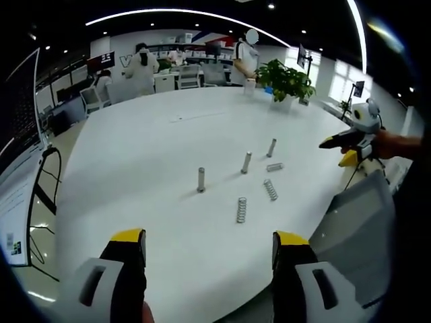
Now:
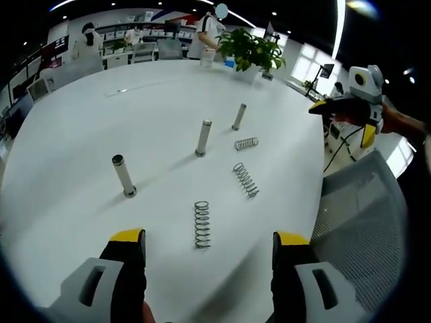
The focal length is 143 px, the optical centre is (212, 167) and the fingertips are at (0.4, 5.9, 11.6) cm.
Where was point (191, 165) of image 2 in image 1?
[238, 178]
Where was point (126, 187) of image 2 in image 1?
[200, 186]
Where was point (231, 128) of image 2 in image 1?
[266, 156]
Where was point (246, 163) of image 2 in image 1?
[273, 180]
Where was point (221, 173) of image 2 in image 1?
[256, 185]
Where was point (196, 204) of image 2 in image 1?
[240, 199]
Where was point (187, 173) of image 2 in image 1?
[235, 183]
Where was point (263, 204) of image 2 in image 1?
[282, 205]
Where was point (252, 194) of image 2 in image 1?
[273, 198]
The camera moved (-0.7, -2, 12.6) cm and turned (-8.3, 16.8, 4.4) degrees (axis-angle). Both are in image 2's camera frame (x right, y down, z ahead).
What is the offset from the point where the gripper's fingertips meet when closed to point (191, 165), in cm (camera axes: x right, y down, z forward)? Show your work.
Same point in image 1: (238, 178)
Lens distortion: small
Without the rotation = (238, 178) rotated by (8.3, -16.8, -4.4) degrees = (196, 157)
Shift in y = 157 - 165 = -8 px, too small to triangulate
Depth: about 20.0 cm
Right of the camera = (x - centre x) * depth / focal length = (191 - 212) * 20.0 / 143 = -2.9 cm
Down from the camera = (y - centre y) * depth / focal length = (165 - 167) * 20.0 / 143 = -0.3 cm
From the fingertips = (right, down, depth) - fingertips = (-2.9, -0.3, 20.0) - (0.4, 5.9, 11.6) = (-3.3, -6.2, 8.4) cm
Would closing now pinch that exact spot? no
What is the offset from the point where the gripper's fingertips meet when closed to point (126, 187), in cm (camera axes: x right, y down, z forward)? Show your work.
Same point in image 1: (200, 186)
Lens distortion: too large to triangulate
Depth: about 13.3 cm
Right of the camera: about -9.3 cm
Down from the camera: about 2.1 cm
From the fingertips = (right, down, depth) - fingertips = (-9.3, 2.1, 13.3) - (0.4, 5.9, 11.6) = (-9.7, -3.8, 1.7) cm
Would closing now pinch that exact spot? no
